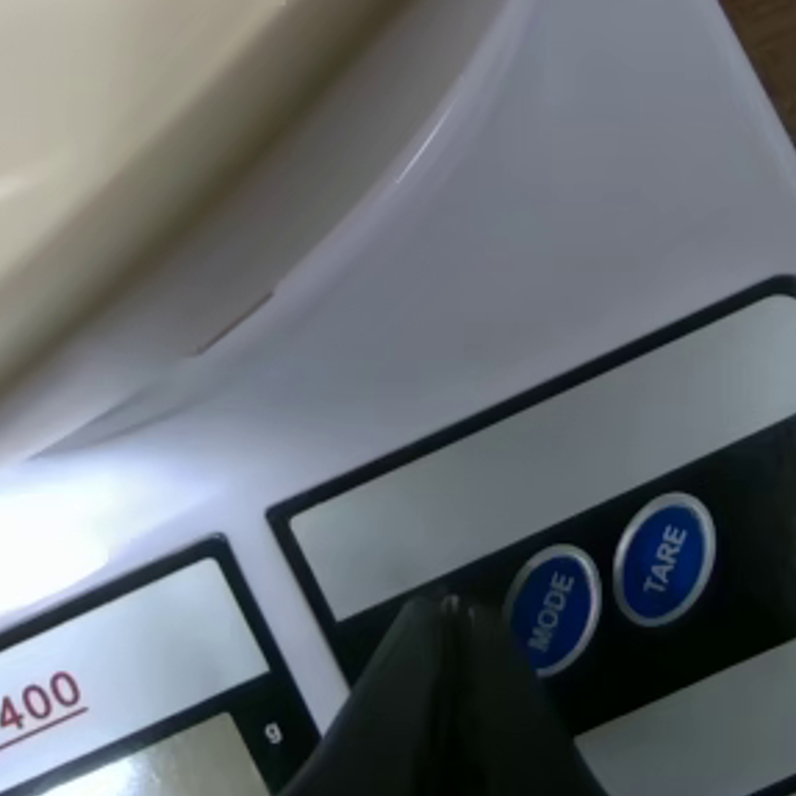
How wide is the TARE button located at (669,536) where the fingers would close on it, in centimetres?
1.1cm.
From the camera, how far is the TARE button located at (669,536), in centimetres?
10.3cm.
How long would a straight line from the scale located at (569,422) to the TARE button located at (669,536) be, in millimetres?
17mm.
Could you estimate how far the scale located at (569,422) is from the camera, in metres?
0.103m.
